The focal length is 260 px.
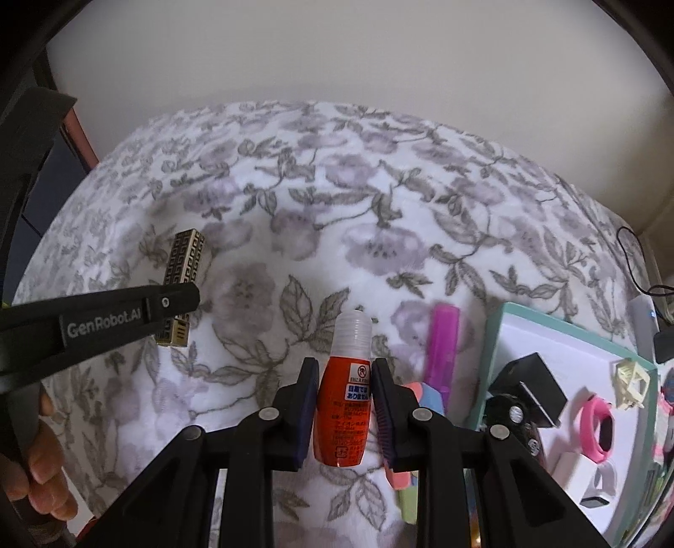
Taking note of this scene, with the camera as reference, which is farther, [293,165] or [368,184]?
[293,165]

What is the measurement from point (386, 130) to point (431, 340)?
11.89 inches

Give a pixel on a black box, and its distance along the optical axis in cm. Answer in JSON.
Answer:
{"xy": [530, 375], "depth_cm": 12.8}

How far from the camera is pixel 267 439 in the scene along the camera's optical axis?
7.0 cm

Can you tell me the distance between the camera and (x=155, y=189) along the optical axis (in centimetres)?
28.8

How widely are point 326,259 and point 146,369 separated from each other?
193mm

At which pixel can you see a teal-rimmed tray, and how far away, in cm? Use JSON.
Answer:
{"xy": [493, 350], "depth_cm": 15.3}

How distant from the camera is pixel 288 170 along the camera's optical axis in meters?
0.273

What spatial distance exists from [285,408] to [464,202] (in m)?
0.263

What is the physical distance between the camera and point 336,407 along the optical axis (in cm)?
10.5

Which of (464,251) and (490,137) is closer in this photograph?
(464,251)

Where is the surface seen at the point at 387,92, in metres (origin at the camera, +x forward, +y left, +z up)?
(0.324, -0.076, 0.336)

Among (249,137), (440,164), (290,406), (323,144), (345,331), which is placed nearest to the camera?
(290,406)

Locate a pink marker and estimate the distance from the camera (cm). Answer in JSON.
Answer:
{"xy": [442, 341], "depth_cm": 17.7}

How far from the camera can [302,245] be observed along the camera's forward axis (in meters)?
0.227

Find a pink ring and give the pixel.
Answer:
(596, 426)

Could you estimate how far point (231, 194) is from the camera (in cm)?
26.0

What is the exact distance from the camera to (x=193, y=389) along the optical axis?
17.3 centimetres

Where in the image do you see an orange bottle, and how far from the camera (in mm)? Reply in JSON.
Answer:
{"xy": [343, 401], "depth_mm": 106}

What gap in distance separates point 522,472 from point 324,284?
0.607 feet

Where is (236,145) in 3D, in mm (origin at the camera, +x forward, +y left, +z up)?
(316, 158, 227)

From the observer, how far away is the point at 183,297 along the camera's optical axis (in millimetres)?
131
